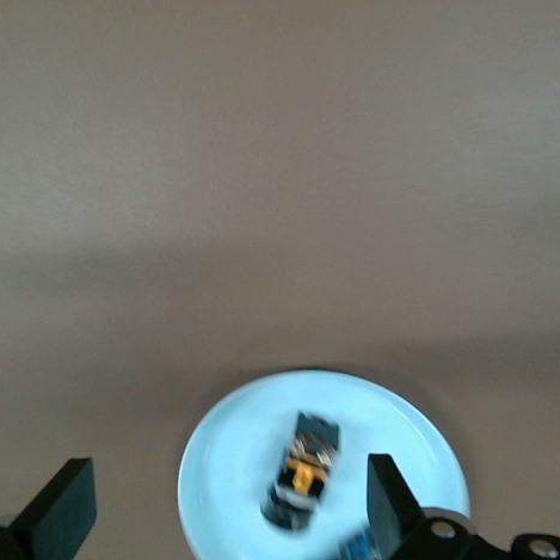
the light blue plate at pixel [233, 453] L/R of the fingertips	Left
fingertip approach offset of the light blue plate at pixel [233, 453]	0.15 metres
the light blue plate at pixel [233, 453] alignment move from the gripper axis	Left: 0.01 metres, then down: 0.06 metres
